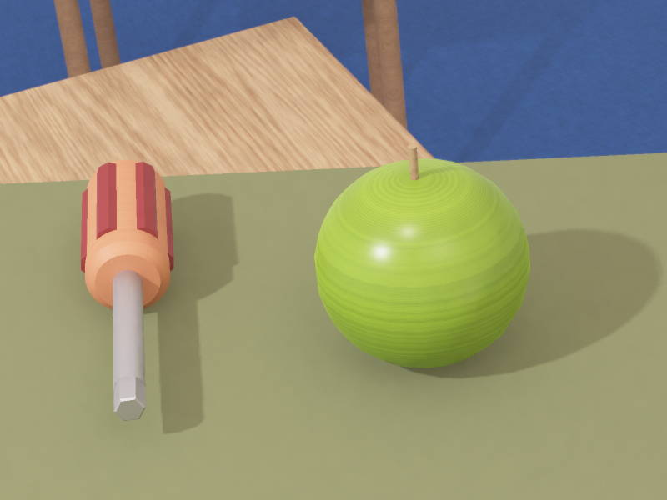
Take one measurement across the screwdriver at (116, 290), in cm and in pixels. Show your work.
Real size: about 2.3 cm
Endpoints: (88, 290), (166, 290)
Apparent size = 166 - 88 = 78 px
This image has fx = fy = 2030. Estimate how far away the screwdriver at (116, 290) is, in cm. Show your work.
Depth = focal length * real size / apparent size = 2030 * 2.3 / 78 = 59.9 cm
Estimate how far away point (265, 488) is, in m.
0.545
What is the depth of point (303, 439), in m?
0.561
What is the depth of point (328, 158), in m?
1.304
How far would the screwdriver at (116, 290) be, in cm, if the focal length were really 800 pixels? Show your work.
Depth = focal length * real size / apparent size = 800 * 2.3 / 78 = 23.6 cm
